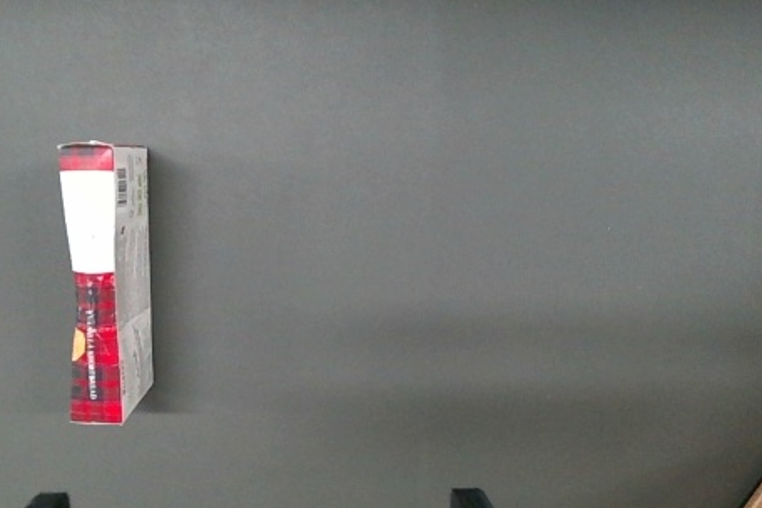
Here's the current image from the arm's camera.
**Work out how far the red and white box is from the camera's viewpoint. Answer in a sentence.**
Seen from the camera, the red and white box lies at a depth of 42.9 centimetres.

